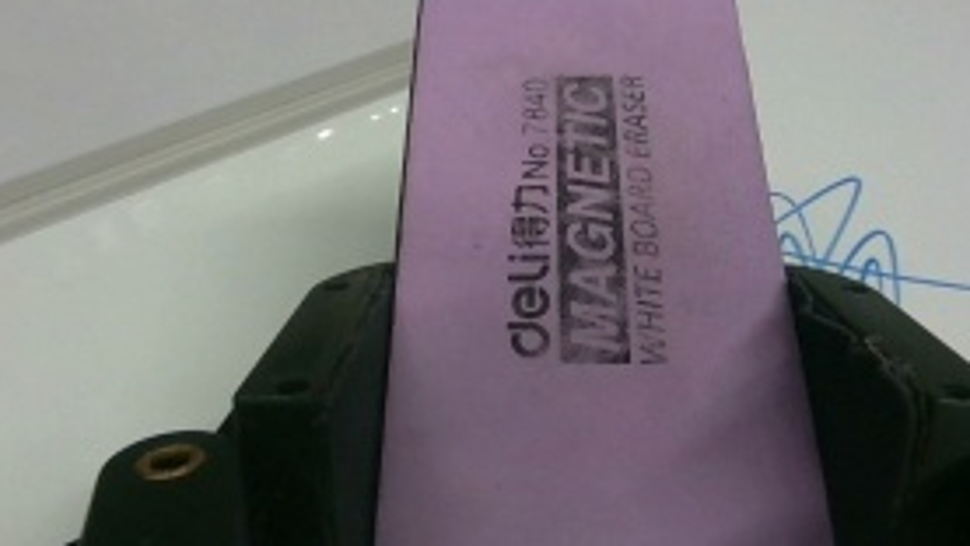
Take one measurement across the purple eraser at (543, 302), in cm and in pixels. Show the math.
True span ≈ 4.6 cm
Edge pixels: (396, 305), (785, 298)
Apparent span = √((785 - 396)² + (305 - 298)²) = 389 px
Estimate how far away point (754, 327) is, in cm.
8.8
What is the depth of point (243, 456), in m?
0.069
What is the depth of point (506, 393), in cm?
8.5
